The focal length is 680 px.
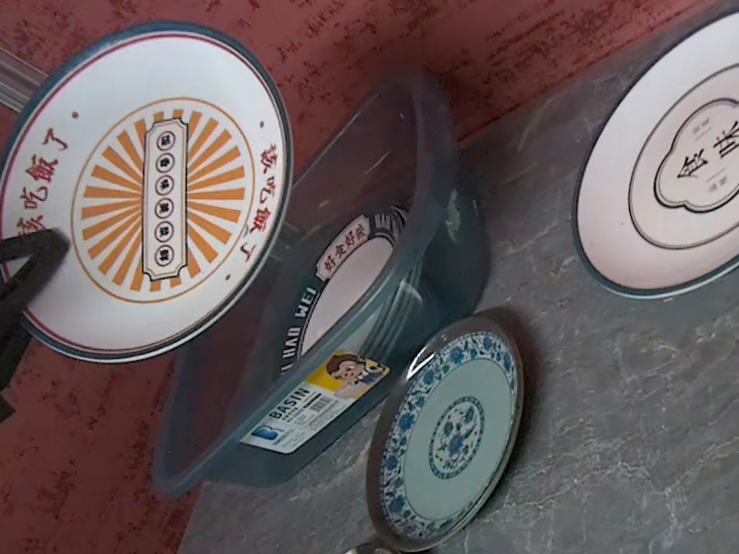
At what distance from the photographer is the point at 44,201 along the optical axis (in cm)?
46.6

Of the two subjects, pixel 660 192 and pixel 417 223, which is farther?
pixel 417 223

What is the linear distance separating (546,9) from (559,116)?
76 mm

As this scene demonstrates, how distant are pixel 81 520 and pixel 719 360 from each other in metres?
0.685

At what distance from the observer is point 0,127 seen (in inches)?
33.49

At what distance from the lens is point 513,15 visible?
55.4 cm

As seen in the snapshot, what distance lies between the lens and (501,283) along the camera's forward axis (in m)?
0.496

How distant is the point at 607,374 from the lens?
36.5 cm

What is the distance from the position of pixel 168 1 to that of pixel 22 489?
448mm

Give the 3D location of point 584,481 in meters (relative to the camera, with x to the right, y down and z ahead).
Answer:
(0.114, 0.103, 0.343)

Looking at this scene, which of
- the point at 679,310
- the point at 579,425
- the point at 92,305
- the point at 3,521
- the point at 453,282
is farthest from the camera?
the point at 3,521

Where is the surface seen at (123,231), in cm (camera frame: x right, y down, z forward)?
(-12.4, -1.9, 44.1)

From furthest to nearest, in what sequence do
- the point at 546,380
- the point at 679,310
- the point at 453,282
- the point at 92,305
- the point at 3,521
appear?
the point at 3,521 → the point at 453,282 → the point at 92,305 → the point at 546,380 → the point at 679,310

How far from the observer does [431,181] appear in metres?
0.466

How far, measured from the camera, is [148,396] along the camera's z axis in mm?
850

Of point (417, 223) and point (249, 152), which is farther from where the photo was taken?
point (417, 223)

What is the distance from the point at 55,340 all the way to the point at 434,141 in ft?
0.812

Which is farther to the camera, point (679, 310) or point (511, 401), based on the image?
point (511, 401)

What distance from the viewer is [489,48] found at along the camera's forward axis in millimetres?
592

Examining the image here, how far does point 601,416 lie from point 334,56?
42.7cm

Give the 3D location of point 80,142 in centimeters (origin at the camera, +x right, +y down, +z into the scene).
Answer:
(-15.1, -6.7, 47.0)

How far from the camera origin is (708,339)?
0.315m

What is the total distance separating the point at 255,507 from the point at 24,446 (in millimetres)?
250
